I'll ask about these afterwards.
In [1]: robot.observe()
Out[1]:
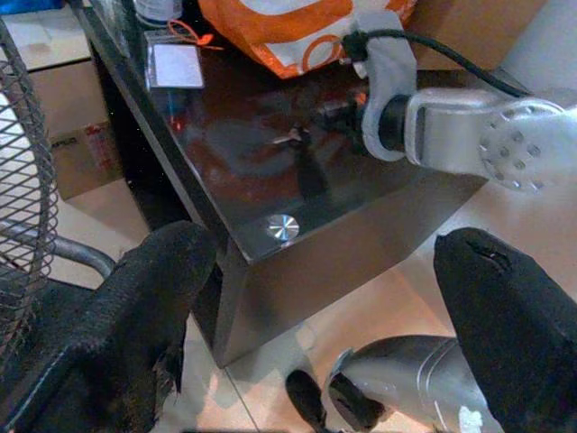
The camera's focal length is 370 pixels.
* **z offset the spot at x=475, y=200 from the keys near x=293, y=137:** 37.1 centimeters
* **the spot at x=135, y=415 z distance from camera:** 6.6 centimeters
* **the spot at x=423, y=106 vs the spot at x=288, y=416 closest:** the spot at x=423, y=106
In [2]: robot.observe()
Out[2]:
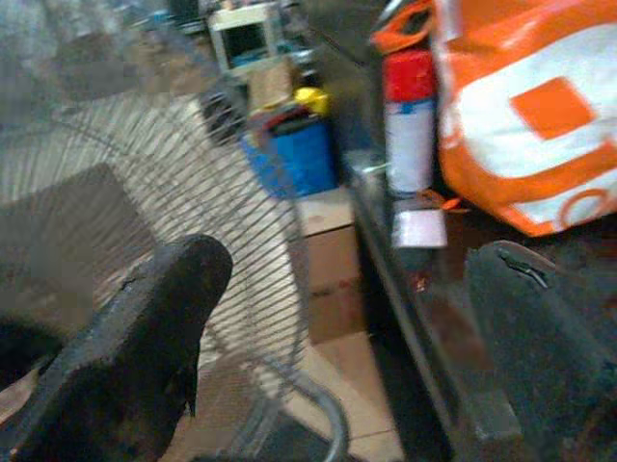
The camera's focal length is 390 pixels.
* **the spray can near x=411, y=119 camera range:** 50.9 centimeters
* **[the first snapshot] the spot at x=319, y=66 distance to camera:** 48.0 centimeters
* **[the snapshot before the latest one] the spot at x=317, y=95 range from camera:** 45.7 centimeters
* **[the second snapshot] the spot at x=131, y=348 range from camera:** 6.1 centimeters
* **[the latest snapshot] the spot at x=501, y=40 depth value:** 37.5 centimeters
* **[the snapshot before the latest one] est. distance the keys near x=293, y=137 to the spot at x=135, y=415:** 36.6 centimeters
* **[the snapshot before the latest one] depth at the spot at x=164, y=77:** 41.3 centimeters
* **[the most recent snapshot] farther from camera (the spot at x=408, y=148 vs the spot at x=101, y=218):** the spot at x=408, y=148
